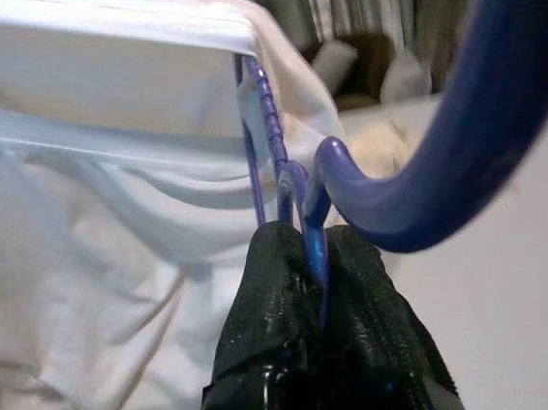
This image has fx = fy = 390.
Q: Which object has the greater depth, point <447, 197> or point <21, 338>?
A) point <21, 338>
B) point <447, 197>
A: A) point <21, 338>
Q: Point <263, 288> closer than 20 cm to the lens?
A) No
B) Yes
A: B) Yes
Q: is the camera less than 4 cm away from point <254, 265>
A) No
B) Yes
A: A) No
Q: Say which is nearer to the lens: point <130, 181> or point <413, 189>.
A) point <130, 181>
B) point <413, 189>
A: B) point <413, 189>
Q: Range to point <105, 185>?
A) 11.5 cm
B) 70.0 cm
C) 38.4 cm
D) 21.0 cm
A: D) 21.0 cm
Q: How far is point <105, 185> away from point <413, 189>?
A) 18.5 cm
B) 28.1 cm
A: A) 18.5 cm
